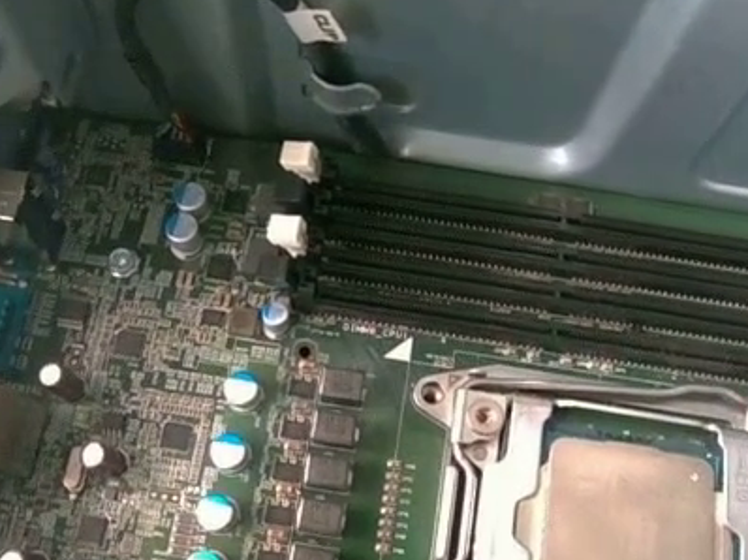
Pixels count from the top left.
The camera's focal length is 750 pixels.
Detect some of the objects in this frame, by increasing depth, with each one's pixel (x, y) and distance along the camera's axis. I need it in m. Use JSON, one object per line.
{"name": "blue-topped capacitor", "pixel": [215, 512], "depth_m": 0.163}
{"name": "blue-topped capacitor", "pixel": [228, 451], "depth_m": 0.167}
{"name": "blue-topped capacitor", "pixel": [241, 391], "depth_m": 0.172}
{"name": "blue-topped capacitor", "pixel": [275, 314], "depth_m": 0.177}
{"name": "blue-topped capacitor", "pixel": [183, 233], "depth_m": 0.183}
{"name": "blue-topped capacitor", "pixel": [192, 198], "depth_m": 0.186}

